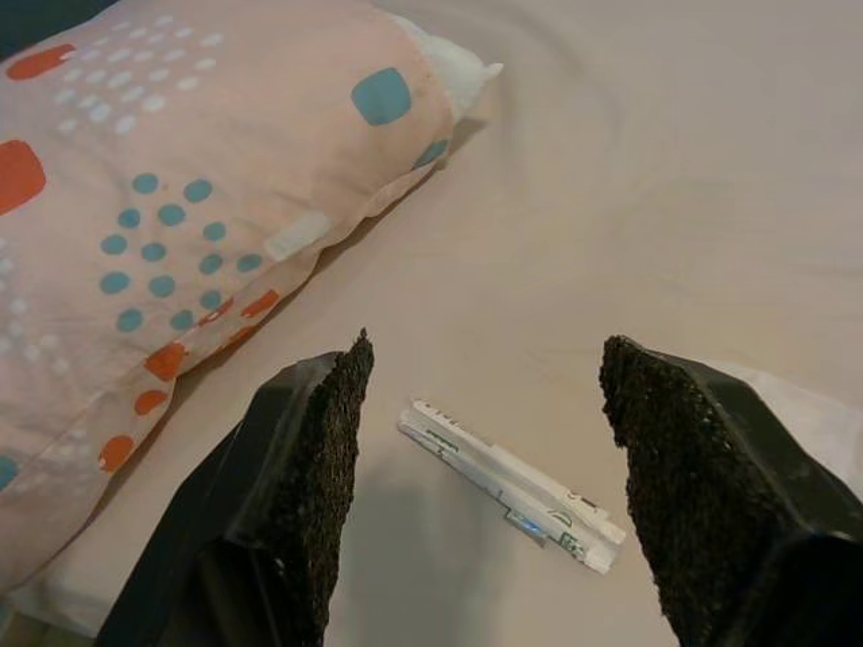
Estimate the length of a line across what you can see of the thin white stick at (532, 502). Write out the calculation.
Real size ≈ 14.5 cm
Endpoints: (398, 421), (616, 552)
Size in pixels = √((616 - 398)² + (552 - 421)²) = 254 px
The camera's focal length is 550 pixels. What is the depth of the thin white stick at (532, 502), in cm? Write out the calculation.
Depth = focal length × real size / size in pixels = 550 × 14.5 / 254 = 31.4 cm
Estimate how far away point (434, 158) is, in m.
0.445
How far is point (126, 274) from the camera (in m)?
0.330
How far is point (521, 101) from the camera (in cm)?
48.8
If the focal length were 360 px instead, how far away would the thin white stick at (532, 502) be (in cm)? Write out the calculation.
Depth = focal length × real size / size in pixels = 360 × 14.5 / 254 = 20.6 cm
